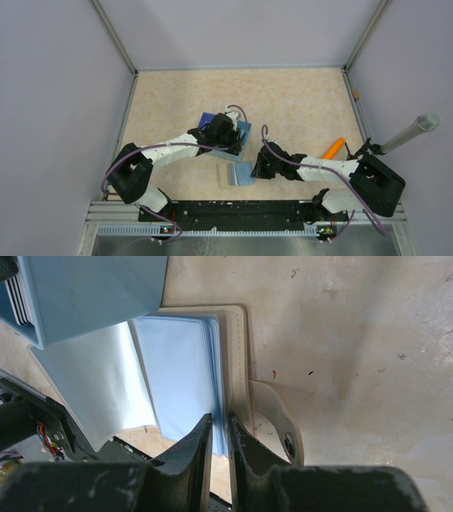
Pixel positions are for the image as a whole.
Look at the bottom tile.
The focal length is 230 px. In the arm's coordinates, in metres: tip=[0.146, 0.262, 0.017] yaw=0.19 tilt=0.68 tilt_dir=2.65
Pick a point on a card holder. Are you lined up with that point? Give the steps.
Card holder: at (238, 362)
Where the gripper would land if it went straight down: (226, 412)
Error right in the picture ≈ 0.011 m
Error up in the picture ≈ 0.039 m
Picture right, in the arm's axes = (cos(yaw), sin(yaw)) = (cos(0.19), sin(0.19)) = (0.982, 0.189)
Picture up, in the arm's axes = (-sin(yaw), cos(yaw)) = (-0.189, 0.982)
Move = error right * picture right + error up * picture up = 0.011 * (0.982, 0.189) + 0.039 * (-0.189, 0.982) = (0.003, 0.040) m
Goal = tip + move = (0.146, 0.262) + (0.003, 0.040) = (0.149, 0.302) m
Distance to move = sqrt(0.003^2 + 0.040^2) = 0.040 m
Lined up (within 0.02 m)? 0.040 >= 0.02, so no
